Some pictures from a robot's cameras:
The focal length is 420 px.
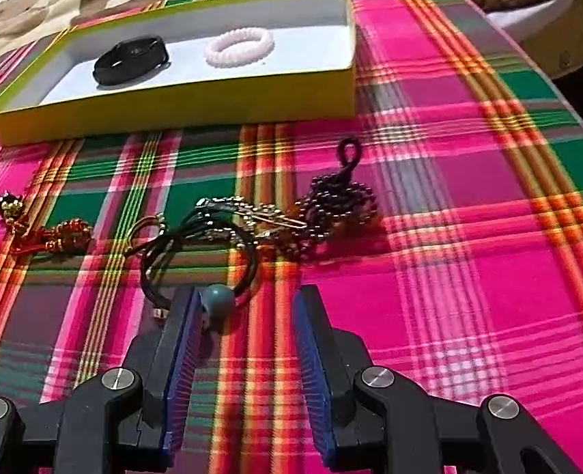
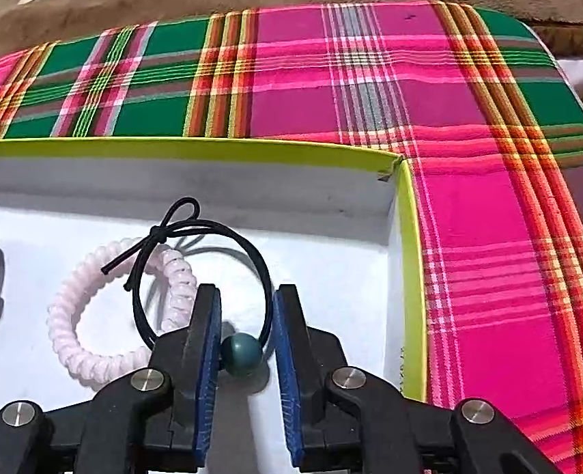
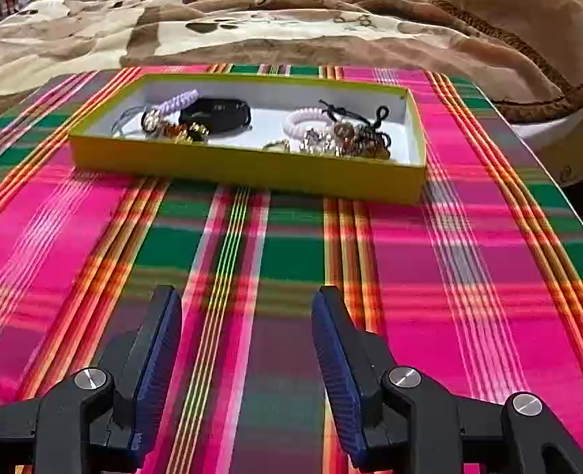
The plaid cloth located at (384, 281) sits 24 cm from the camera.
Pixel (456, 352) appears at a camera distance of 20 cm.
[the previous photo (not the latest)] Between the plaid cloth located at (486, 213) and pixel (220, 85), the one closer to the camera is the plaid cloth located at (486, 213).
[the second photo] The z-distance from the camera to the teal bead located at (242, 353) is 12 cm.
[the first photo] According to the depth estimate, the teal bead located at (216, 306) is 16 cm from the camera.
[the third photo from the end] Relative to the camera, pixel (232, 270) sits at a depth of 18 cm.
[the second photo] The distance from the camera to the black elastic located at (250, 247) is 14 cm.
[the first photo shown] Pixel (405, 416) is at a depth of 7 cm.
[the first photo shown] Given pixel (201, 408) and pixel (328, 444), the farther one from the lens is pixel (201, 408).
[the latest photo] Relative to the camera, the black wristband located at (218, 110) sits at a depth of 39 cm.
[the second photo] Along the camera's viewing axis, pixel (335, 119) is 18 cm out.
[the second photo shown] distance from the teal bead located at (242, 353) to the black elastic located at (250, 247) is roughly 4 cm
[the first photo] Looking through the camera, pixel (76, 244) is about 19 cm away.
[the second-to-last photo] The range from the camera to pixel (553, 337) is 13 cm.
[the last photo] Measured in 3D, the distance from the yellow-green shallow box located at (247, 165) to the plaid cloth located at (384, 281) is 12 cm.
